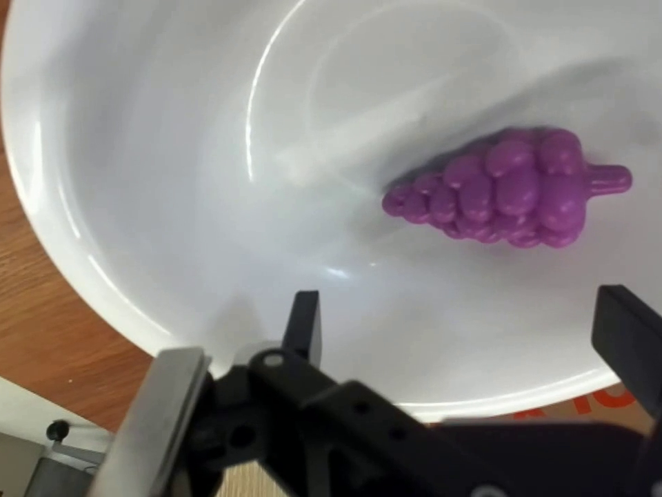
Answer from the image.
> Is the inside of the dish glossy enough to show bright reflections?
Yes, its glossy surface shows bright reflections.
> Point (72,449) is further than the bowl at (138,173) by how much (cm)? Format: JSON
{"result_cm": 208.3}
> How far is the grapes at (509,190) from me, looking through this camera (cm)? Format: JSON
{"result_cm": 17.1}
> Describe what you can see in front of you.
A shiny white bowl fills most of the view, with a purple toy bunch of grapes lying inside it. The bowl rests on a brown wooden-looking surface, and the dark fingers of my gripper show along the bottom of the photo.
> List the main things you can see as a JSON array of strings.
["purple toy grapes", "white bowl", "brown wooden-looking surface", "black gripper fingers"]
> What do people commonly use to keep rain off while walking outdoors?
An umbrella
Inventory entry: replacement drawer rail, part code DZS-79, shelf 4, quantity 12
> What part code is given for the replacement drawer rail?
The part code is DZS-79.
